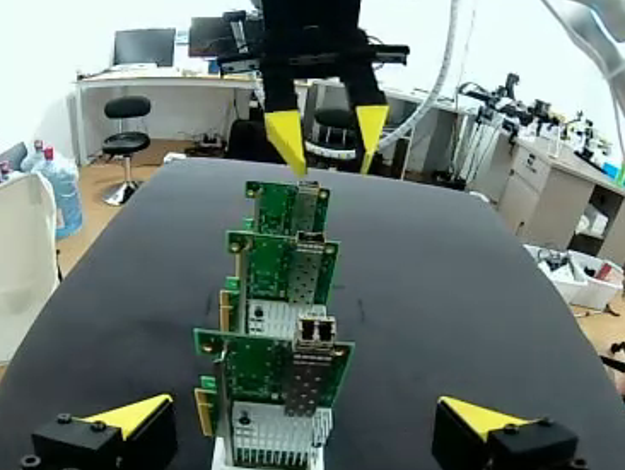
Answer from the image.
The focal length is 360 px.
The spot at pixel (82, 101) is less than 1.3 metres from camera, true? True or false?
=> False.
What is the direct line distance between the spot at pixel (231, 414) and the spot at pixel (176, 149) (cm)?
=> That's roughly 302 centimetres.
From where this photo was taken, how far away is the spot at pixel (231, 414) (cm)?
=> Somewhere near 16 centimetres.
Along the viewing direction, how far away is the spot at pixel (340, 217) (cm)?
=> Roughly 56 centimetres.
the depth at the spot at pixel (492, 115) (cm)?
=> Approximately 214 centimetres.
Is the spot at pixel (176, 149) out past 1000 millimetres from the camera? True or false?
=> True.
